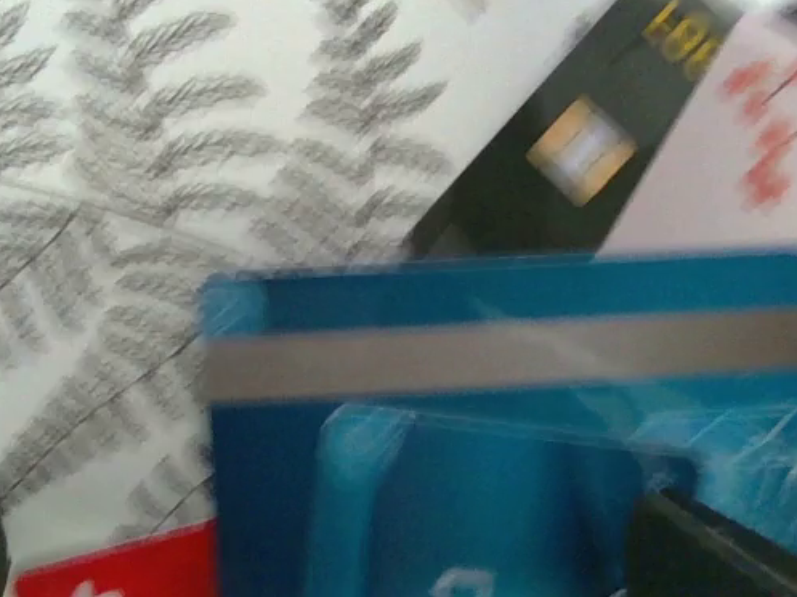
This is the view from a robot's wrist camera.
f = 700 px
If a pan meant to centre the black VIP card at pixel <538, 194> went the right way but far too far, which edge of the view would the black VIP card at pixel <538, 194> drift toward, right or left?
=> left
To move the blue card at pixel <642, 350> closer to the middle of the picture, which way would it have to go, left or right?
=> left
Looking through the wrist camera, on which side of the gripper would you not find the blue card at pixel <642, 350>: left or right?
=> left
